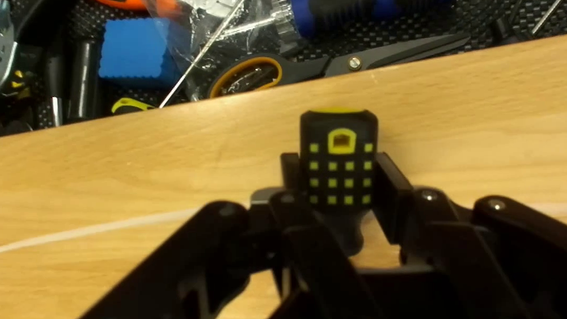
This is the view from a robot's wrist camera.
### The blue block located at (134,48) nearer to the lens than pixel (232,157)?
no

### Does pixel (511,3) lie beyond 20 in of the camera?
no

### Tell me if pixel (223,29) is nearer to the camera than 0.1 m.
no

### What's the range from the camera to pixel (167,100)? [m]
0.294 m

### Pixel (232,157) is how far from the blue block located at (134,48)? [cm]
15.7 cm

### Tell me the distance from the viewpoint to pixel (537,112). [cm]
16.0 cm

